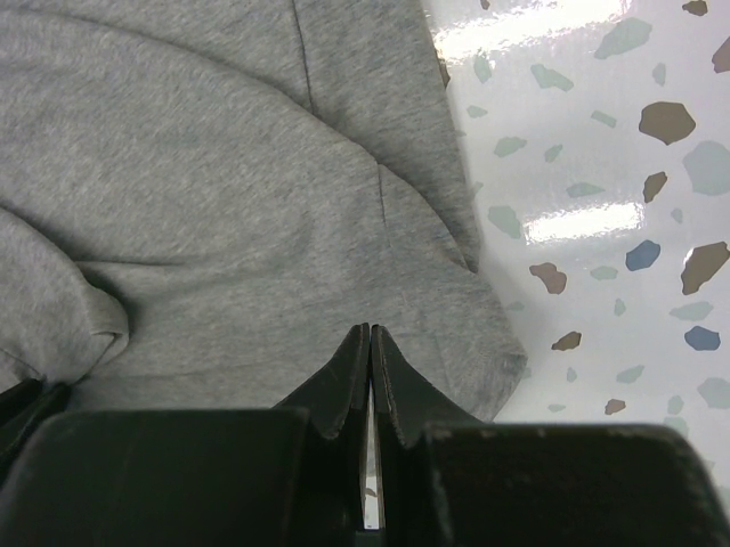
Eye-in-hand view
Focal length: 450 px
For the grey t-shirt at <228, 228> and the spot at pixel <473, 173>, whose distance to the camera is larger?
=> the grey t-shirt at <228, 228>
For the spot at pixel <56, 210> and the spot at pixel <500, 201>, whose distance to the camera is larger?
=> the spot at pixel <56, 210>
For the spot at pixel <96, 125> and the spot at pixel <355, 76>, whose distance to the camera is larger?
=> the spot at pixel <96, 125>
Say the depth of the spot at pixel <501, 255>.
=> 21.6 centimeters
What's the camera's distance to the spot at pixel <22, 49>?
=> 23.0 centimeters
